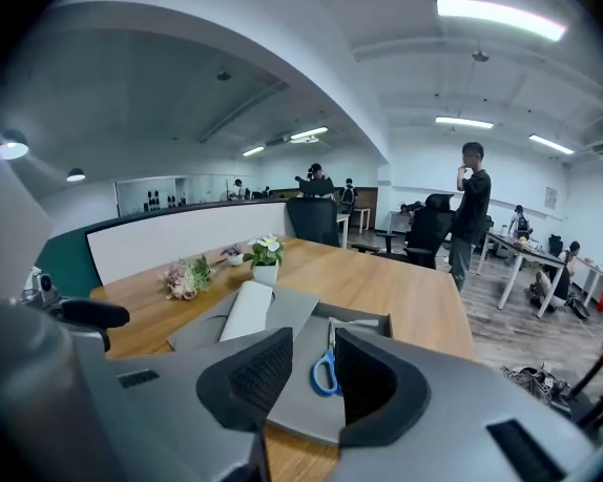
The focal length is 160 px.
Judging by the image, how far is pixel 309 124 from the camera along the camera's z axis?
404.8cm

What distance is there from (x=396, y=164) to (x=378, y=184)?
2.431 ft

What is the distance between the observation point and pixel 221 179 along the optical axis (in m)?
5.624

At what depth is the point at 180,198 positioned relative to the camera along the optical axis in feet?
15.768

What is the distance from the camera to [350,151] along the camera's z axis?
447.3 centimetres

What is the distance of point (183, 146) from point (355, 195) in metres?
5.950

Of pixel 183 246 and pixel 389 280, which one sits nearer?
pixel 389 280

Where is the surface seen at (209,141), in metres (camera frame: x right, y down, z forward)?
(-3.303, -3.579, 4.860)

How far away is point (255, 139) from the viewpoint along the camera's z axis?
5034mm

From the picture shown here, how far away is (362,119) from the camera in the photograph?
6.910 feet

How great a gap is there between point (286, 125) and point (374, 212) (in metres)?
3.706

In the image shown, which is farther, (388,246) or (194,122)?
(194,122)

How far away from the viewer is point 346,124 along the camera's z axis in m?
2.006

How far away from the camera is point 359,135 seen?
2.359 metres

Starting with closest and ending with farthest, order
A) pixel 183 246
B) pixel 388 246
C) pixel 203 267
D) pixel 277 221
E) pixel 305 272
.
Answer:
1. pixel 203 267
2. pixel 305 272
3. pixel 183 246
4. pixel 277 221
5. pixel 388 246

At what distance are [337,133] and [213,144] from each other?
4.416m

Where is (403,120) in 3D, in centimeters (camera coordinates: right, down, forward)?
(250.6, -311.6, 305.2)

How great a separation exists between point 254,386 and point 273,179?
266.31 inches

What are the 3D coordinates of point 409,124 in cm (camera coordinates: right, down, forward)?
(273.2, -311.8, 314.9)

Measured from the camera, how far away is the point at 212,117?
3493 millimetres

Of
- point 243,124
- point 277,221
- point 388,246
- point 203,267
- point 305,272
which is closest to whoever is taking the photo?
point 203,267

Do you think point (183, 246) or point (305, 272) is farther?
point (183, 246)

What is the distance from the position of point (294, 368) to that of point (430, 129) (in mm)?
5265
